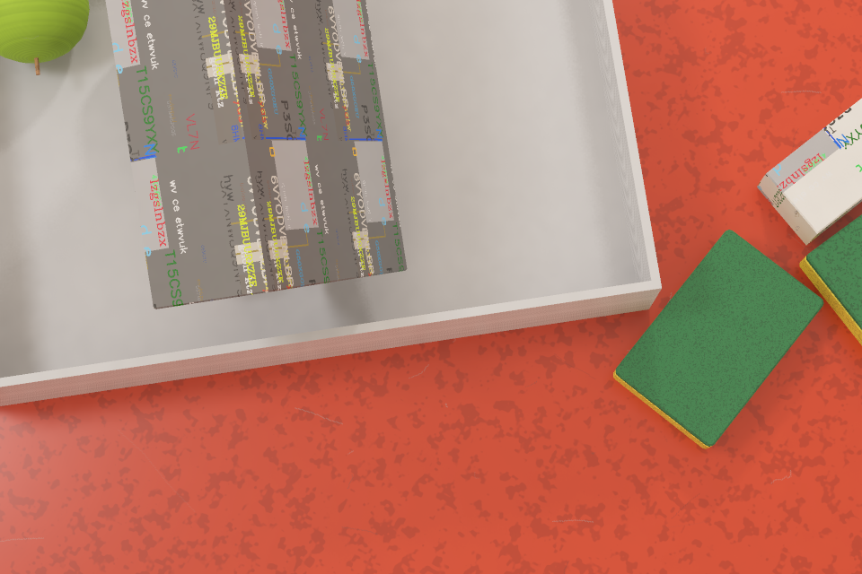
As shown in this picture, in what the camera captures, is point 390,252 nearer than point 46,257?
Yes

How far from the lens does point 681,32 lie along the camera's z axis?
40.14 inches

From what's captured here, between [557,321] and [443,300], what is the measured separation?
2.71 inches

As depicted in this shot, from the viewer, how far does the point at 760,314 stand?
0.963 metres

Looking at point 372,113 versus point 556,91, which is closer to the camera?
point 372,113

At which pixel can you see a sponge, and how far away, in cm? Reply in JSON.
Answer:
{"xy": [717, 339], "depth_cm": 96.2}

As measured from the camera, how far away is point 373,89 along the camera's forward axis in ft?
3.102

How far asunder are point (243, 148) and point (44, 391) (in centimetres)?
24.0

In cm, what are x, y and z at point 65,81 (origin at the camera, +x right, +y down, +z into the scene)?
(-22.4, -12.6, 102.4)

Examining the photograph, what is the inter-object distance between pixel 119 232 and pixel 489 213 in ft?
0.733

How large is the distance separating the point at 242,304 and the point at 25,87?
19.3cm

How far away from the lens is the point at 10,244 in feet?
3.308

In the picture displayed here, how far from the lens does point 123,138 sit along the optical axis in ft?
3.337

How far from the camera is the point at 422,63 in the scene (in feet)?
3.342

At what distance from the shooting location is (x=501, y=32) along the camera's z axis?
102.0 cm

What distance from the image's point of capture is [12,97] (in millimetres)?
1024

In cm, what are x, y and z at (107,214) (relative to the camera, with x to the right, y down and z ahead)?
(-19.6, -4.4, 100.9)
